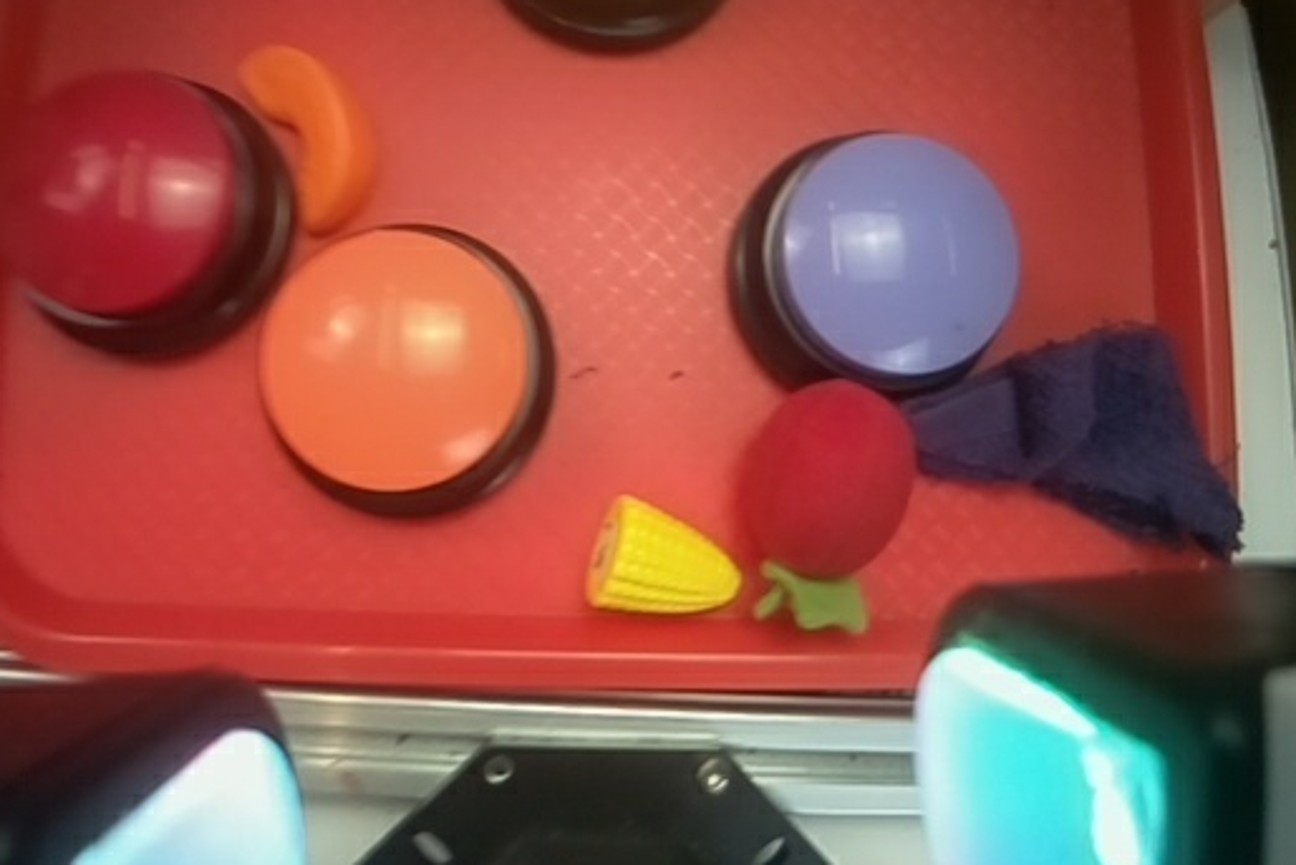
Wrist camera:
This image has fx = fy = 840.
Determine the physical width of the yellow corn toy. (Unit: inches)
1.0
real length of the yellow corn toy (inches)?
1.6
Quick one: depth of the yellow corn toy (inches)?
9.1
